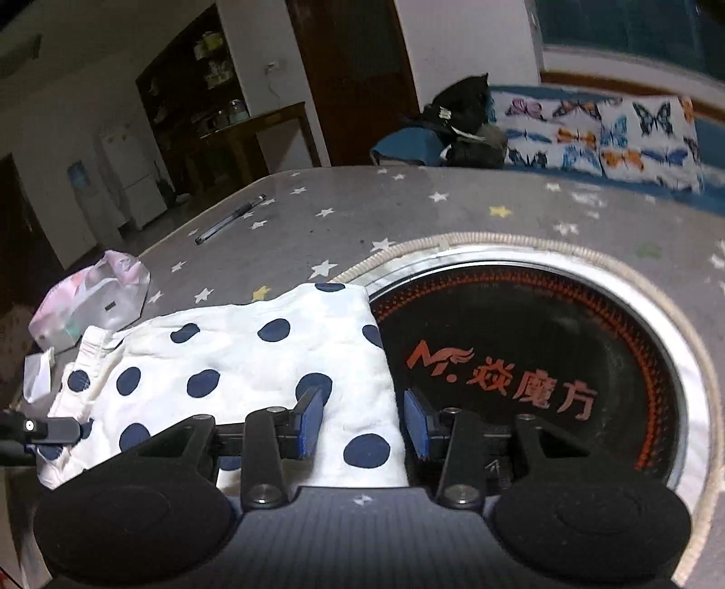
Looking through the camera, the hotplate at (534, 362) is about 17.5 cm away.
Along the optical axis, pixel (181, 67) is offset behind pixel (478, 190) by 227.4 cm.
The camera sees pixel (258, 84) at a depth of 232.1 cm.
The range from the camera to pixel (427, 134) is 125.0 cm.
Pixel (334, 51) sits 200.6 cm from the camera.
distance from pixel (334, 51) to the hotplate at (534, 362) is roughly 276.1 cm
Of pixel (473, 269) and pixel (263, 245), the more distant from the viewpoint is pixel (263, 245).
